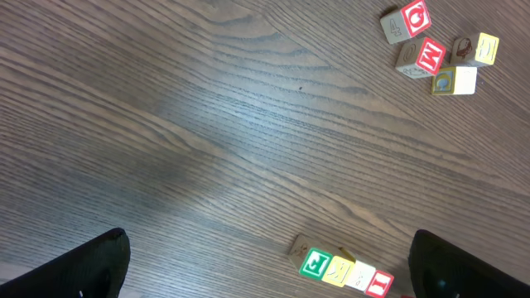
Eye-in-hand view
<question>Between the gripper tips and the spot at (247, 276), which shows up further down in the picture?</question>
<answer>the spot at (247, 276)</answer>
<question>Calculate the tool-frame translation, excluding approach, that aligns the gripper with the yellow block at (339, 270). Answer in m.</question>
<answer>0.078 m right, then 0.165 m down</answer>
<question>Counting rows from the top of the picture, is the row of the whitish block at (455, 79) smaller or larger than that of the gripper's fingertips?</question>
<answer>smaller</answer>
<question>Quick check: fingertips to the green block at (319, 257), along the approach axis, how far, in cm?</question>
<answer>12.5 cm</answer>
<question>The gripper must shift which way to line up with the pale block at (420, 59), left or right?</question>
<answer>right</answer>
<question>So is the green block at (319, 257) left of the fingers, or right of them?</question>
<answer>right</answer>
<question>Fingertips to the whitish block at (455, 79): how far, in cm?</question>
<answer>30.6 cm</answer>
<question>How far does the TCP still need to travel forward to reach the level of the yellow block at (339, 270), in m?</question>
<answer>0.126 m</answer>
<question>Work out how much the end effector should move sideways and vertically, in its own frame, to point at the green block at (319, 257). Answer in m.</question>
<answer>0.054 m right, then 0.145 m down</answer>
